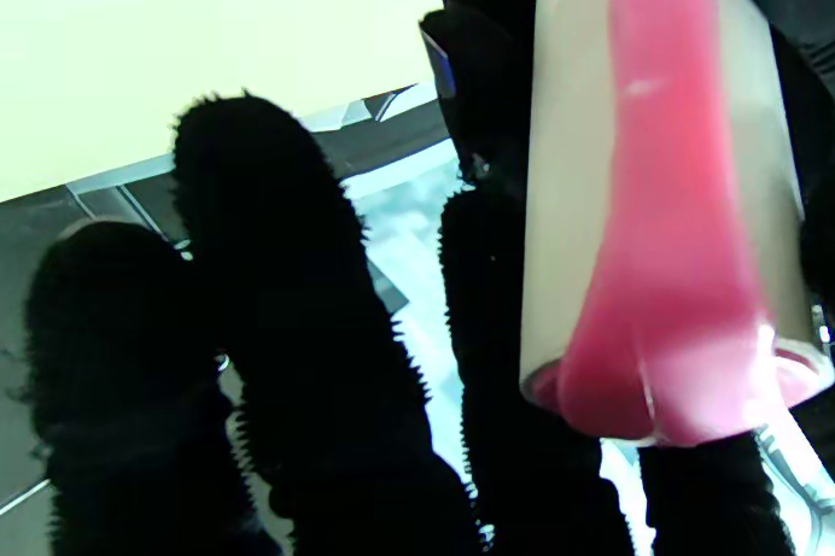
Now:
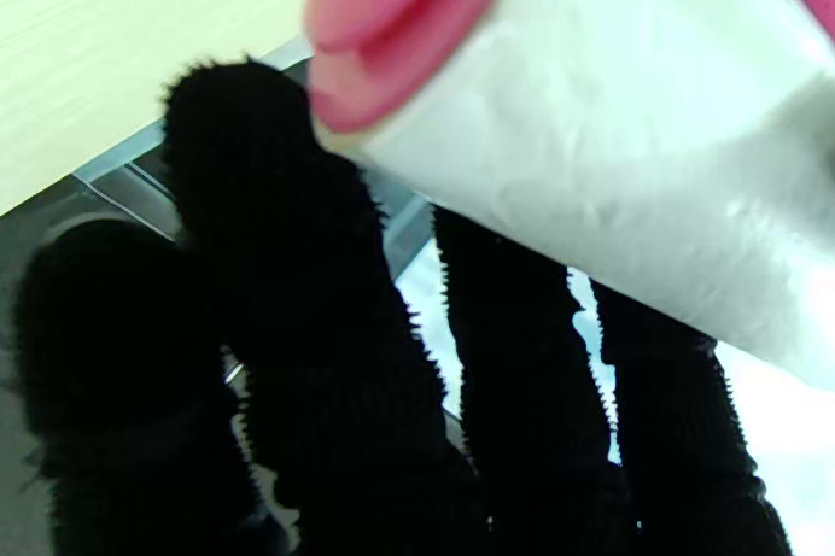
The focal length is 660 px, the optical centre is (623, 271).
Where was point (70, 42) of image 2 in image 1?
[134, 72]
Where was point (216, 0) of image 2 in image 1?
[265, 67]
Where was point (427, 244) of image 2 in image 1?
hidden
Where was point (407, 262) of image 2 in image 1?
hidden
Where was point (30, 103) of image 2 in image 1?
[75, 112]
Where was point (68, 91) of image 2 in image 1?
[111, 110]
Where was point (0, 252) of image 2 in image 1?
out of view
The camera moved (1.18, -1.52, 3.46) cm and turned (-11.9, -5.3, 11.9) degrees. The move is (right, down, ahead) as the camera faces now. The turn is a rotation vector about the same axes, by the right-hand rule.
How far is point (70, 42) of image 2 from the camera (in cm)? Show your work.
Same point in image 1: (134, 72)
Lens distortion: small
With the camera's turn undone = (134, 72) rotated by (11.9, 5.3, -11.9) degrees = (149, 34)
Shift in x = 149 - 70 = 79 px
Pixels from centre = 149 - 623 = -474 px
Depth = (focal length * move right - pixels from centre * move ahead) / shift = (660 * 1.18 - (-474) * 3.46) / 79 = (778.8 - (-1640.04)) / 79 = 2418.84 / 79 = 30.6 cm
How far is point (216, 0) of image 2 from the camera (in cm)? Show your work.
Same point in image 1: (265, 67)
Lens distortion: small
With the camera's turn undone = (265, 67) rotated by (11.9, 5.3, -11.9) degrees = (268, -3)
Shift in x = 268 - 216 = 52 px
Pixels from centre = 268 - 623 = -355 px
Depth = (focal length * move right - pixels from centre * move ahead) / shift = (660 * 1.18 - (-355) * 3.46) / 52 = (778.8 - (-1228.3)) / 52 = 2007.1 / 52 = 38.6 cm
